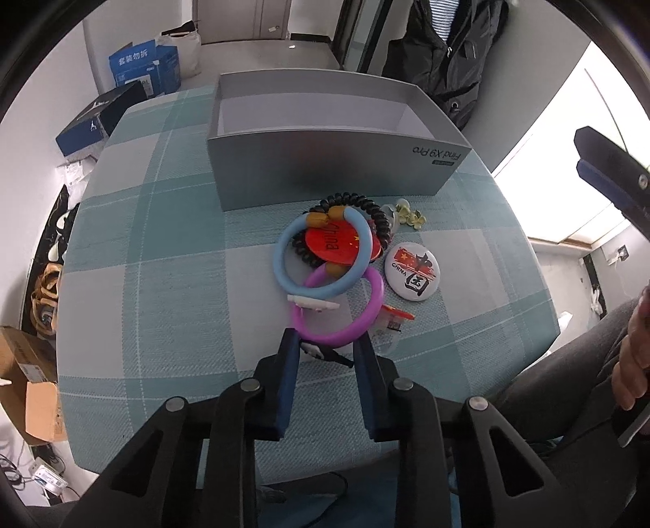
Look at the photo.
<question>what is distance of the small red charm at (396,317) to the camera
Measure in cm. A rough figure will do.</question>
<answer>13</answer>
<question>Compute the norm of the vector from the small black-and-white clip at (325,353) to the red badge at (341,244). Measure in cm. A rough figure will do.</question>
<answer>6</answer>
<question>Estimate depth: the checked tablecloth at (171,284). Measure in cm. A rough figure will do.</question>
<answer>13</answer>
<question>Please report the distance between the lens and the red badge at (341,244). Measure in cm. A rough figure will do.</question>
<answer>14</answer>
<question>How far away does the grey open box at (325,171) sit from the point where this was shot? Measure in cm. A rough figure will do.</question>
<answer>15</answer>
<question>Figure out whether the white round badge at (412,270) or the small black-and-white clip at (325,353) is nearer the camera.</question>
<answer>small black-and-white clip</answer>
